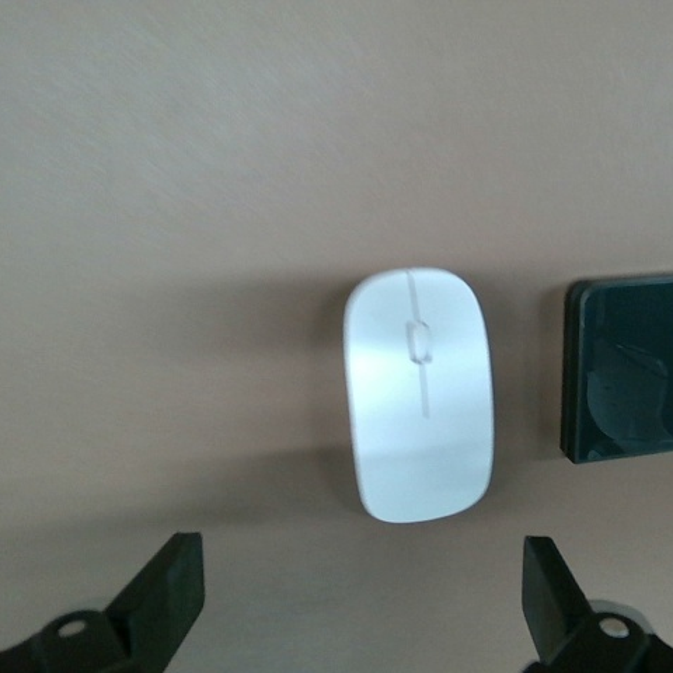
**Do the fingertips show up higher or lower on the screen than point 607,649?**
higher

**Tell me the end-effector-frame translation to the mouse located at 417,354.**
right 1.8 centimeters, then up 5.2 centimeters, then forward 6.1 centimeters

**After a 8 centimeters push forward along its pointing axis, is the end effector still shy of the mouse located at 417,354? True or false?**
false

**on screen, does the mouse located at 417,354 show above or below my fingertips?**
above

